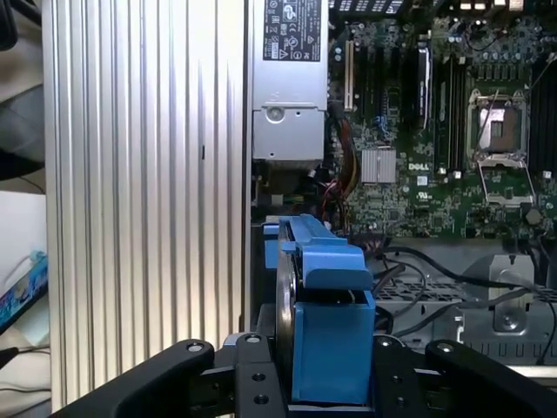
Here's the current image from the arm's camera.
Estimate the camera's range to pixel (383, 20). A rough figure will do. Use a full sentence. The range from the camera to pixel (383, 20) is 17 inches.
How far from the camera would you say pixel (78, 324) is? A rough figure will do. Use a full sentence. The image puts pixel (78, 324) at a depth of 18 inches.
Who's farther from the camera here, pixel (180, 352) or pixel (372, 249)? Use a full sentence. Between pixel (180, 352) and pixel (372, 249), the more distant from the lens is pixel (372, 249).
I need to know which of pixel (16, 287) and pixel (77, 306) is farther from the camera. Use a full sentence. Comparing how far pixel (16, 287) and pixel (77, 306) are from the camera, the farther is pixel (16, 287).
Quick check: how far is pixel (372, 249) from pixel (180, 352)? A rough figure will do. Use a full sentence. The estimated distance from pixel (180, 352) to pixel (372, 249) is 15 inches.
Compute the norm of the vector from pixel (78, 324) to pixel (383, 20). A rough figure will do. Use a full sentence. In the real scene, pixel (78, 324) and pixel (383, 20) are separated by 23 inches, point to point.
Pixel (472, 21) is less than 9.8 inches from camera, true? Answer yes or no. No.
